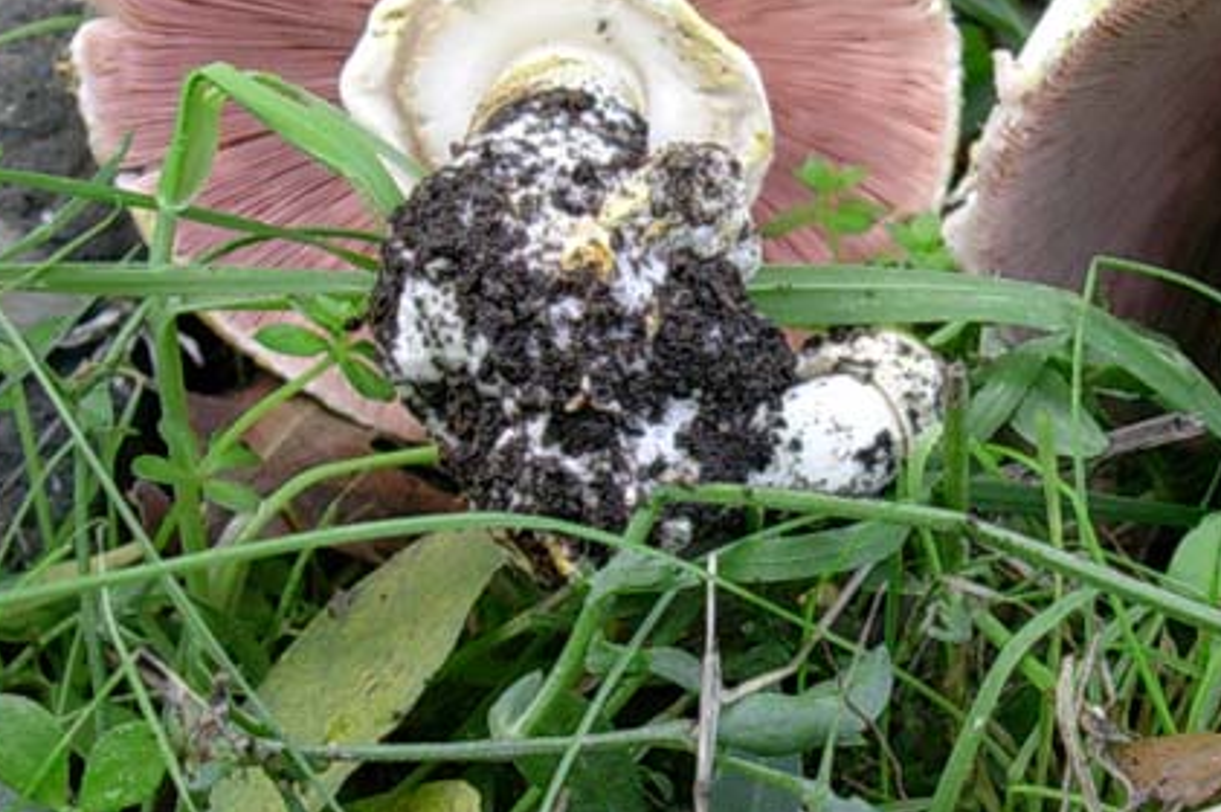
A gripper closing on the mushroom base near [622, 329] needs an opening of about 2 in.
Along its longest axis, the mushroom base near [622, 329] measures 3 in.
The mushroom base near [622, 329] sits 14 in from the camera.
